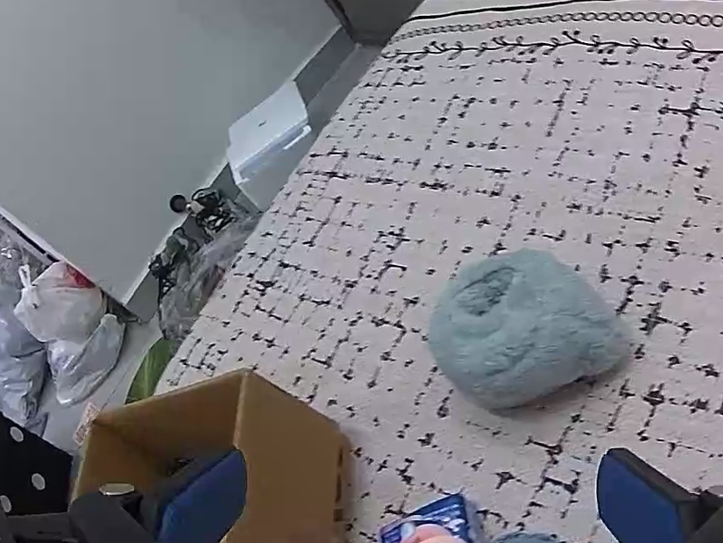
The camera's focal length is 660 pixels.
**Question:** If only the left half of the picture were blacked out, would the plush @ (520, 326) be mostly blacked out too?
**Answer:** No

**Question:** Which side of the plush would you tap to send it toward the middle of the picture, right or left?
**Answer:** Right

